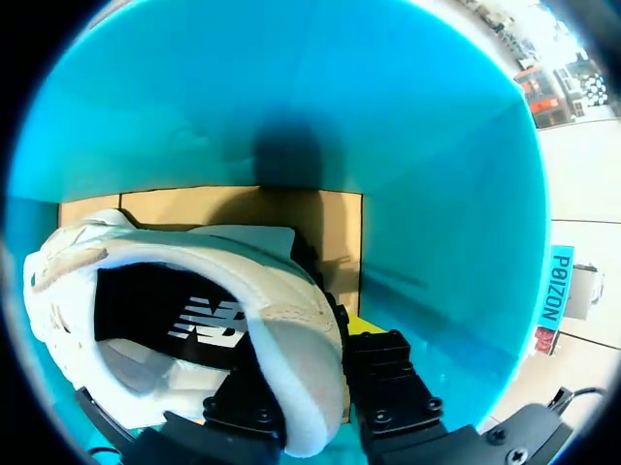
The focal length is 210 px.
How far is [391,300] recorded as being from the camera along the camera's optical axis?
0.120 m

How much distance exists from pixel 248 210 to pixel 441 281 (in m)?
0.127

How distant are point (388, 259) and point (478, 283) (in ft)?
0.220

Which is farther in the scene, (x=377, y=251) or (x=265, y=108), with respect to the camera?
(x=377, y=251)

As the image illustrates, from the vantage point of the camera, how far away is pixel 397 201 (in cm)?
11.3

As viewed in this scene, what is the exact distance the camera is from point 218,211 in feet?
0.431

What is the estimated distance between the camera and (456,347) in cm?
6.6

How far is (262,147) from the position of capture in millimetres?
83

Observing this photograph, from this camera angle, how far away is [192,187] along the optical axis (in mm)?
124

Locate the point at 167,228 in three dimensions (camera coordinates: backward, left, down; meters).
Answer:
(-0.120, 0.118, -0.008)

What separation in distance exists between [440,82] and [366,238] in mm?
123

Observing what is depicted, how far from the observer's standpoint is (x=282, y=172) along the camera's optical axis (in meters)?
0.114

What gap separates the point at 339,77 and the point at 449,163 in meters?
0.057

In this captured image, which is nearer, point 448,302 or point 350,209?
point 448,302

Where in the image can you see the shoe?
[59,280]

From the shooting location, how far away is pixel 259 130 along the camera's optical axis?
6.8cm

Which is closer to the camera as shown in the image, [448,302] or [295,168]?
[448,302]

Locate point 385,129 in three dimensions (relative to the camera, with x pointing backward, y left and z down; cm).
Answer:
(-6.7, -2.3, -4.2)
